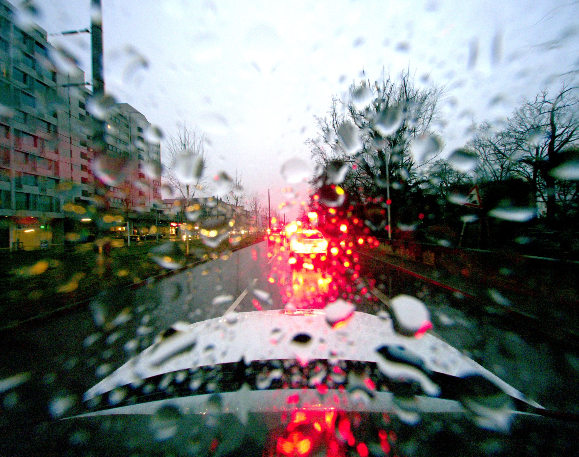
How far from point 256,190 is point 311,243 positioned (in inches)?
921

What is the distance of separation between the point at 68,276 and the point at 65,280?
57cm

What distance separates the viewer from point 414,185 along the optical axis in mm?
14564

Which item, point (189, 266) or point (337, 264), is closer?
point (189, 266)

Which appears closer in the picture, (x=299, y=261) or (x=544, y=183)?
(x=544, y=183)

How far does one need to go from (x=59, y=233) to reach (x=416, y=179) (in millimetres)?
50492

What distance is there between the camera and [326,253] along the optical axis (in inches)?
387

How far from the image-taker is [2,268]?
898 cm

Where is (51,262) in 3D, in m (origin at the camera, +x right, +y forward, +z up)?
(-11.55, 10.34, -1.66)

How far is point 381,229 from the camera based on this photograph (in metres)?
16.1

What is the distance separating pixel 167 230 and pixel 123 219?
49.3 feet

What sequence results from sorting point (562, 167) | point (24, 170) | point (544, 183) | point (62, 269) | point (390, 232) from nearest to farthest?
1. point (562, 167)
2. point (544, 183)
3. point (62, 269)
4. point (390, 232)
5. point (24, 170)

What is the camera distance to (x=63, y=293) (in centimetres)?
501

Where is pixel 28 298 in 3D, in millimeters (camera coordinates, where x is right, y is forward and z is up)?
(-5802, 4748, -1545)

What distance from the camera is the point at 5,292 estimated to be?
5428mm

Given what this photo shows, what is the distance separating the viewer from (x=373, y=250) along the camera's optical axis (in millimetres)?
13339

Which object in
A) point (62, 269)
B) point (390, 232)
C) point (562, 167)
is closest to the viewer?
point (562, 167)

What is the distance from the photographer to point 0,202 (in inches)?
1196

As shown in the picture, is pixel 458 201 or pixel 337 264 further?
pixel 337 264

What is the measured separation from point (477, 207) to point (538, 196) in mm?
1322

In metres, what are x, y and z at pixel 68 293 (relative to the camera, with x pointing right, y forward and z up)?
(-5.20, 5.01, -1.50)

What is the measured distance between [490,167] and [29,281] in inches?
557

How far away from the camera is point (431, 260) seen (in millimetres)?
7573
